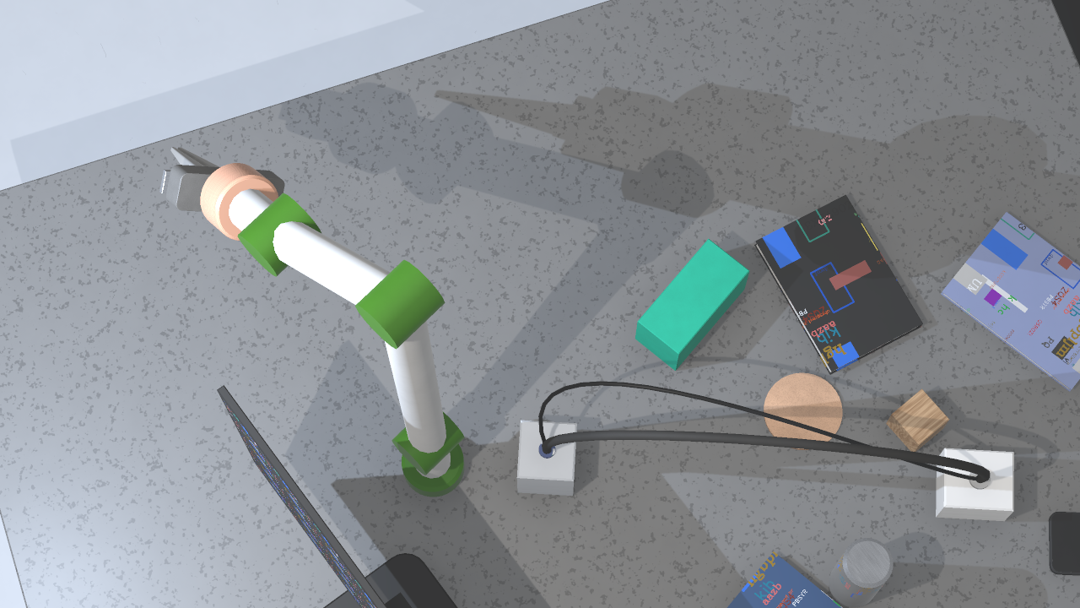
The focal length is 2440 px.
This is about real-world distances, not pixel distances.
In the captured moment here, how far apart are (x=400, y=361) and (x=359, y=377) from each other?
0.542 m

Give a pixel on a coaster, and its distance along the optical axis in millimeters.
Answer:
[803,407], 2718 millimeters

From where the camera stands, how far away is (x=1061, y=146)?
2808 millimetres

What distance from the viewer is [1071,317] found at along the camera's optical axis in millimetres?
2741

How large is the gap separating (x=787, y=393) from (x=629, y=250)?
9.57 inches

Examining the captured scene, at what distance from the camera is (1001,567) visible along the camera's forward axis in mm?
2671

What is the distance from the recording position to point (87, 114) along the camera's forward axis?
12.547 feet

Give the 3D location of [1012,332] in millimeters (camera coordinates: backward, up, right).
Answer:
(-2736, -32, 531)

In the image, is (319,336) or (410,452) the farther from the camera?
(319,336)

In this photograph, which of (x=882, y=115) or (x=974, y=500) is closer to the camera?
(x=974, y=500)

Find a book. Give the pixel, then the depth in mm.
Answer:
(838, 284), 2746 mm

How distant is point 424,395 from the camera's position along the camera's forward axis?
232.0cm

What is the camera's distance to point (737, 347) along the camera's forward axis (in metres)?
2.741

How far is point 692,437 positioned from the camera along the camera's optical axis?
93.81 inches

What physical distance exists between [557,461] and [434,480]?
0.467 ft

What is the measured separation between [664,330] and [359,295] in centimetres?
64.1

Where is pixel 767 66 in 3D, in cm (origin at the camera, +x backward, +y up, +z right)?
(-283.6, 27.6, 26.5)

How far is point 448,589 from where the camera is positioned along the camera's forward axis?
8.744 feet
